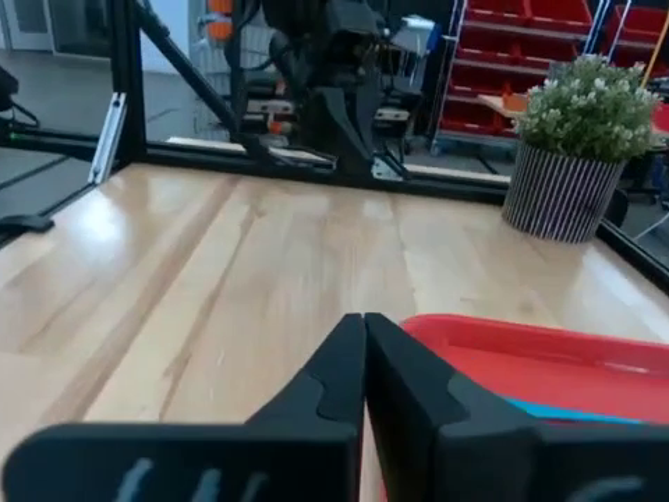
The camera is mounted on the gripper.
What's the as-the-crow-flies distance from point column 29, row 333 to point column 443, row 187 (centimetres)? 56.1
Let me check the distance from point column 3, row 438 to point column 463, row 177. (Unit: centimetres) 67.9
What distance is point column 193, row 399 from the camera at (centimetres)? 28.7
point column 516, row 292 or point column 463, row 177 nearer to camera point column 516, row 292
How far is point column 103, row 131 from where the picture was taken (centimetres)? 61.1
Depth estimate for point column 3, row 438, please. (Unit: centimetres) 24.4
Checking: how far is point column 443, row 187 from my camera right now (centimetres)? 69.1
